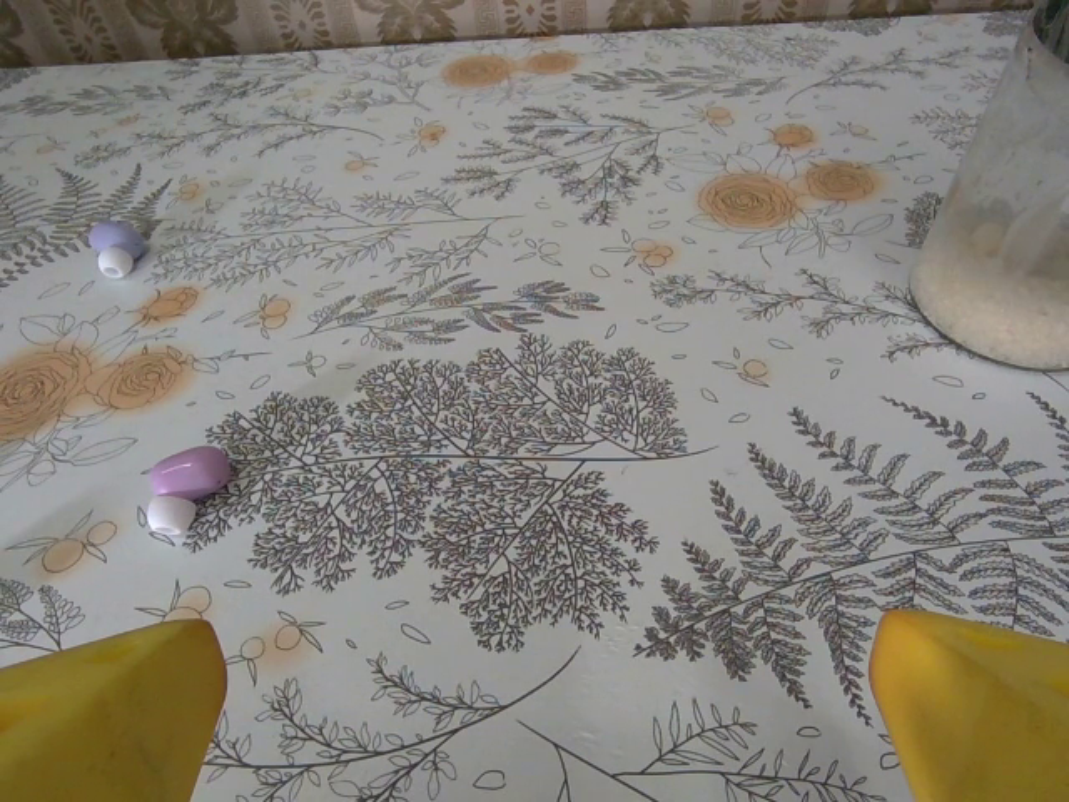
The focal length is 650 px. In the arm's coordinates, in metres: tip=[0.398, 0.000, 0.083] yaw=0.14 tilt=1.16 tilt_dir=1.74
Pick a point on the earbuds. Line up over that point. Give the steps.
Earbuds: pixel (182, 477)
Spot straight below the gripper: (568, 761)
Offset right in the picture ≈ -0.107 m
Offset up in the picture ≈ 0.073 m
Picture right, in the arm's axes = (cos(yaw), sin(yaw)) = (cos(0.14), sin(0.14)) = (0.990, 0.140)
Picture up, in the arm's axes = (-sin(yaw), cos(yaw)) = (-0.140, 0.990)
Move = offset right * picture right + offset up * picture up = -0.107 * (0.990, 0.140) + 0.073 * (-0.140, 0.990) = (-0.116, 0.057) m
New position = tip + move = (0.398, 0.000) + (-0.116, 0.057) = (0.282, 0.057) m
Length of the move = sqrt((-0.116)^2 + 0.057^2) = 0.129 m
Lined up before moving (within 0.02 m)? 0.129 >= 0.02, so no
